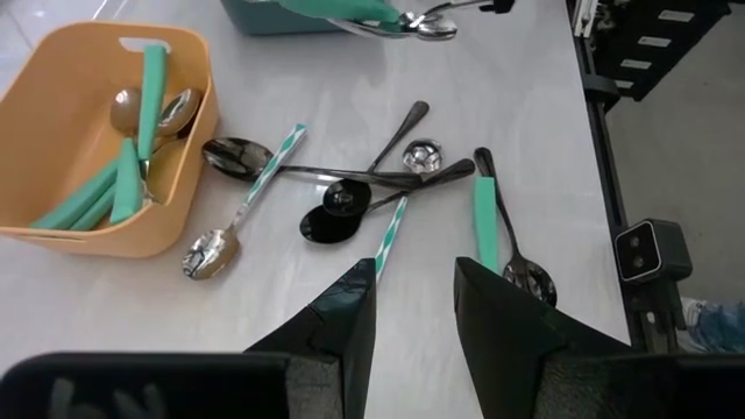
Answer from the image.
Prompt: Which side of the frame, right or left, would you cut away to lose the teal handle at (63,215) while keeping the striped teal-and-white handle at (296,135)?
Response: left

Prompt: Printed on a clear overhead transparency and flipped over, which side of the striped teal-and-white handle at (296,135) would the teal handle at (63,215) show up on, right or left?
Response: right

